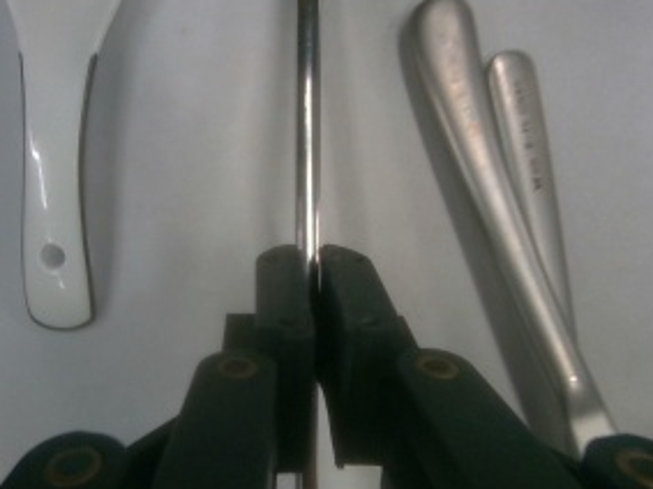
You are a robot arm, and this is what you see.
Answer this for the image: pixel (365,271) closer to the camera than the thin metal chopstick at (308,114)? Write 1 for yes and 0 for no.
1
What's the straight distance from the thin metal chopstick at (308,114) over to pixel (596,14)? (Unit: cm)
8.8 centimeters
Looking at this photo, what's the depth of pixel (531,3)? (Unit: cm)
14.5 centimeters
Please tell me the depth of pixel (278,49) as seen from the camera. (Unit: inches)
5.3 inches
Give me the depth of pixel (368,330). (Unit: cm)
7.0 centimeters
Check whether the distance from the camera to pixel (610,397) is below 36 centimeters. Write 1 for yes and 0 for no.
1
